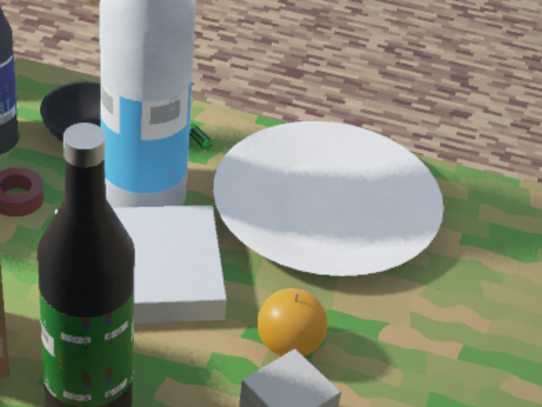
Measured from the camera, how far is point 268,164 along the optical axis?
4.458ft

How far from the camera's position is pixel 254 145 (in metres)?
1.366

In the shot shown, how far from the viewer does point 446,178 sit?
1381mm

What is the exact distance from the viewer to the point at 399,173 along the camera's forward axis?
1.361 meters

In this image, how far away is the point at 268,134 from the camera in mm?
1379

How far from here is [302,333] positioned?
1.133 m

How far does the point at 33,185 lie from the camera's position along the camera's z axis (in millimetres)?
1287

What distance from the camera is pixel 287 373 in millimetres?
1079
